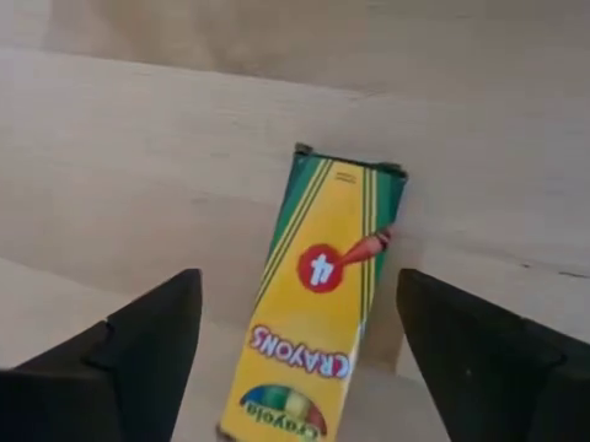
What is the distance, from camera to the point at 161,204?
15.4 centimetres

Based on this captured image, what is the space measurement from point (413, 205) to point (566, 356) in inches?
3.00

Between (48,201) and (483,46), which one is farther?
(48,201)

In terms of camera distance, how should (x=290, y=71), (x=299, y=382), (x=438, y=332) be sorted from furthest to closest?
(x=290, y=71), (x=299, y=382), (x=438, y=332)

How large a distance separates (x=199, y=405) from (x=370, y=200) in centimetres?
9.8

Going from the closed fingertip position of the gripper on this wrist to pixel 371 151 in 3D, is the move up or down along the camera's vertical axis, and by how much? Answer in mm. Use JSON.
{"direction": "up", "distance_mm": 42}

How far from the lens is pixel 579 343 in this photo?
71mm

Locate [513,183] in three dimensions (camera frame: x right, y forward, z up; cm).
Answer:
(7.0, 13.2, 1.2)

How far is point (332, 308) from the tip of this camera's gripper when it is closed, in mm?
20

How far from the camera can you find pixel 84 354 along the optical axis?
5.9cm

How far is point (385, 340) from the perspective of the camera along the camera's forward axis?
137 mm

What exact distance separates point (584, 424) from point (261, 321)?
0.296 feet

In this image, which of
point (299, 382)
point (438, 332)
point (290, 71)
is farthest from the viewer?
point (290, 71)

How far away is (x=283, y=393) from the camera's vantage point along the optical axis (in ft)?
0.417

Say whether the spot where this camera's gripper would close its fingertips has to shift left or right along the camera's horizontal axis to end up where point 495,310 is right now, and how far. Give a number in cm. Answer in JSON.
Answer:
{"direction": "right", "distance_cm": 3.8}

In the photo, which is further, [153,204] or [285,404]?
[153,204]

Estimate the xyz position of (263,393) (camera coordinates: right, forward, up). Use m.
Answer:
(-0.010, 0.128, -0.056)

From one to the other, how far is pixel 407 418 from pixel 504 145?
95 mm

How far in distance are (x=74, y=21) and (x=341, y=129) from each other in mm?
126

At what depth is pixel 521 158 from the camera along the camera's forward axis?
132mm

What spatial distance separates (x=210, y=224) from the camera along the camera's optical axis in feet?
0.492

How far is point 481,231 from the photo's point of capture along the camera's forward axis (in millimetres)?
133

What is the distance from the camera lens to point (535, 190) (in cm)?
13.1

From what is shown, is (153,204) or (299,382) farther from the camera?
(153,204)

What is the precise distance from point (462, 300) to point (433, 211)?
0.053m

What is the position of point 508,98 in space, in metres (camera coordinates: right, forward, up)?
(0.069, 0.134, 0.040)

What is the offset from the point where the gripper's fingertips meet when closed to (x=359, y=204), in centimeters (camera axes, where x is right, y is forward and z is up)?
(1.7, 1.5, 2.3)
